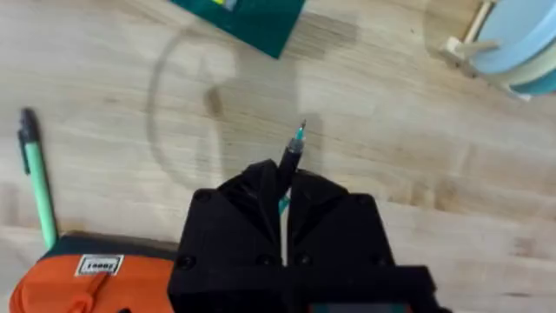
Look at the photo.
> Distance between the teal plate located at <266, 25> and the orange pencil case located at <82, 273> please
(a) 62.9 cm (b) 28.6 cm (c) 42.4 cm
b
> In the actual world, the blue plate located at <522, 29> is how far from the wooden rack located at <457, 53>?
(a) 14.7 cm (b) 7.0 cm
b
